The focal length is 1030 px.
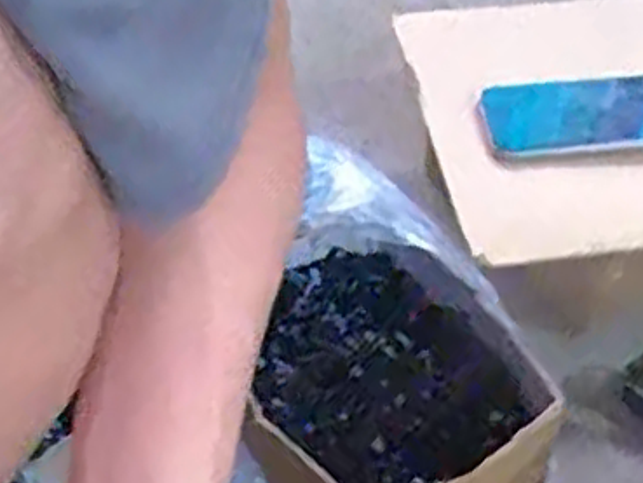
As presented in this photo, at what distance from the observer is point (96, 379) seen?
1.282ft

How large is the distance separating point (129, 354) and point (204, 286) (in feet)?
0.128

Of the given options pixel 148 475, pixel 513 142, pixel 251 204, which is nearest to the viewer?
pixel 148 475

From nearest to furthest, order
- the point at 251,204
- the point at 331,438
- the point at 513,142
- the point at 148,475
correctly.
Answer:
the point at 148,475 < the point at 251,204 < the point at 331,438 < the point at 513,142

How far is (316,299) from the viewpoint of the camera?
0.655 meters

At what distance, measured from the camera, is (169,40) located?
28.2cm

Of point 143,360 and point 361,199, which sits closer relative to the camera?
point 143,360

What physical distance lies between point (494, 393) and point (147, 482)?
0.917 ft

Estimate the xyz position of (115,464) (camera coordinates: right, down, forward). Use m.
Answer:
(-0.076, 0.082, 0.380)

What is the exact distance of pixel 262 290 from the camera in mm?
429

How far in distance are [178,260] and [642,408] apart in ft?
1.267

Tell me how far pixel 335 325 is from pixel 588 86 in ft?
0.856

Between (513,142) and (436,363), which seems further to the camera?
(513,142)

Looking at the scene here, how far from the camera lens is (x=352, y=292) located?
2.143 feet

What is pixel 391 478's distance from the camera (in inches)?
23.23

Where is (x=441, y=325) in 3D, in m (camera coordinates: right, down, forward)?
(0.074, 0.052, 0.631)

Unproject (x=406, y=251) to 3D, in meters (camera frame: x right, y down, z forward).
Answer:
(0.055, 0.007, 0.656)

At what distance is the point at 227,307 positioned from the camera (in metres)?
0.409

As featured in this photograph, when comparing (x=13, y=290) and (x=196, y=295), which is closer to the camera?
(x=13, y=290)

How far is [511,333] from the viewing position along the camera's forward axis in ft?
2.009

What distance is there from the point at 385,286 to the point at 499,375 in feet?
0.314

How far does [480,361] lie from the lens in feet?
2.010

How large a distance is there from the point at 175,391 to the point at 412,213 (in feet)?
1.000
